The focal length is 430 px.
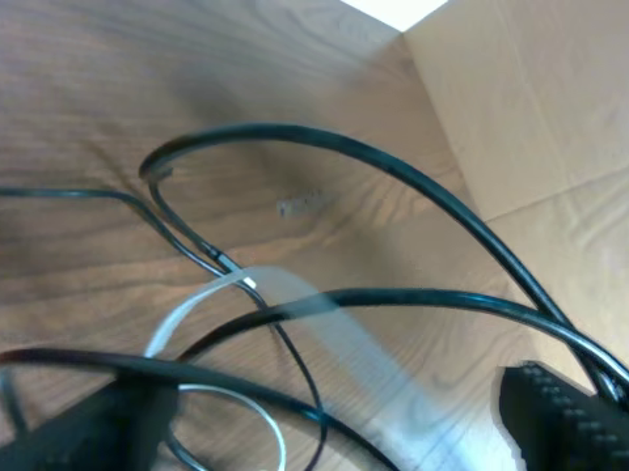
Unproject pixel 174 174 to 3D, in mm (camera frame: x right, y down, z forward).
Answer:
(-100, -44, 313)

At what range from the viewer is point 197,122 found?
347 millimetres

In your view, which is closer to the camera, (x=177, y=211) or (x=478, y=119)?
(x=177, y=211)

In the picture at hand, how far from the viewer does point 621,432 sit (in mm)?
61

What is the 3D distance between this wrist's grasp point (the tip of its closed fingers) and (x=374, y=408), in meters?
0.321

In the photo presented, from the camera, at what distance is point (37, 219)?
0.238 meters

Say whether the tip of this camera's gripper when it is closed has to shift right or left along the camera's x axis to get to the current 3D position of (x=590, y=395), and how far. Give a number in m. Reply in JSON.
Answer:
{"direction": "right", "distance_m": 0.045}

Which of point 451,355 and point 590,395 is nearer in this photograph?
point 590,395

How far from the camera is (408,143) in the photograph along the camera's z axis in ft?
2.173

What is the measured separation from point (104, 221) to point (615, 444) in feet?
0.883

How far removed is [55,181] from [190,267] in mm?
94

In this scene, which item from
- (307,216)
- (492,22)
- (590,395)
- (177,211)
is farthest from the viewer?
(492,22)

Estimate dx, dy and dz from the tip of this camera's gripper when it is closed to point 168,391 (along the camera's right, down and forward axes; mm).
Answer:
(-38, 1, 1)

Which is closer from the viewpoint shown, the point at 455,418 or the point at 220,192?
the point at 220,192

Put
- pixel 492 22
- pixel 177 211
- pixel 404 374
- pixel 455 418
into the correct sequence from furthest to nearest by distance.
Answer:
pixel 492 22
pixel 455 418
pixel 404 374
pixel 177 211

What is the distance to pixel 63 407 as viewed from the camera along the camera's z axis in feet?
0.711

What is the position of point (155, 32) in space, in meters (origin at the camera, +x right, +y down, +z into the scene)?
(-0.126, -0.162, 0.346)

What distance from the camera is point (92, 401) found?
7.6 cm

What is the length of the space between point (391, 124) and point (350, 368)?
1.276 ft

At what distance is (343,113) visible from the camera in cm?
53.4

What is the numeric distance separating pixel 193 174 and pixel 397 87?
49.4 cm

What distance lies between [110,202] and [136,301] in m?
0.064

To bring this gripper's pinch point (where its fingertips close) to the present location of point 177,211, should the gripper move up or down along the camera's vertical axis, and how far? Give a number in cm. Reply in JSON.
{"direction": "up", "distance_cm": 5.1}

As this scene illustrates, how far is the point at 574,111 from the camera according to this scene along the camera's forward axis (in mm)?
688

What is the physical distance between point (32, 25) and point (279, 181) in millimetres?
205

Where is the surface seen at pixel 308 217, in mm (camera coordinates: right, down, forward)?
(-5, -17, 410)

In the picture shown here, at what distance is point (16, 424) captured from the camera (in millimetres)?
202
